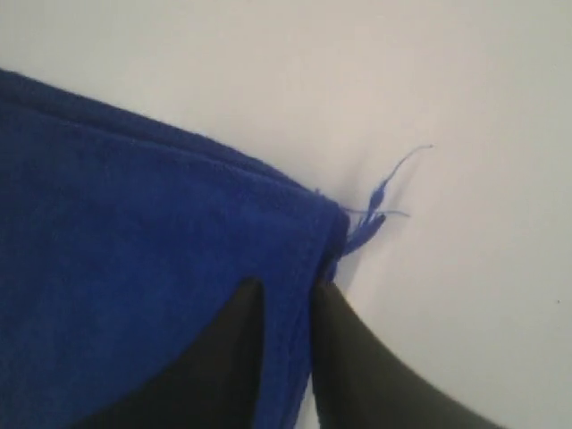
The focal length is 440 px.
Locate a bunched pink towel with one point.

not in frame

